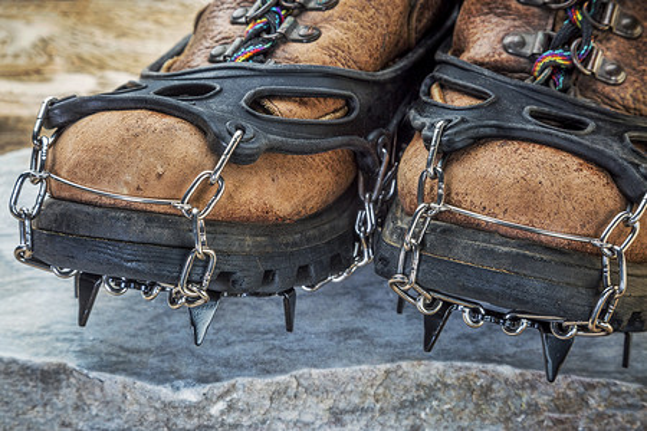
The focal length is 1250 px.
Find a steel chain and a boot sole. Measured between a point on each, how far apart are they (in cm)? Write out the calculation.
Steel chain: at (39, 198), depth ≈ 43.8 cm
Boot sole: at (177, 242), depth ≈ 42.5 cm
Difference in the image plane ≈ 5.2 cm
Depth difference = 43.8 - 42.5 = 1.3 cm
Distance = sqrt(difference in the image plane^2 + depth difference^2) = sqrt(5.2^2 + 1.3^2) = 5.4 cm
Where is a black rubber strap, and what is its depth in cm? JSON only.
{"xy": [266, 81], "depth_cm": 46.1}
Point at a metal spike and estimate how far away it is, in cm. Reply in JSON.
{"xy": [554, 352], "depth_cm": 43.1}
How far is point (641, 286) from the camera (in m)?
0.419
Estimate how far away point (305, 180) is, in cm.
46.0
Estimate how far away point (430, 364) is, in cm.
47.9
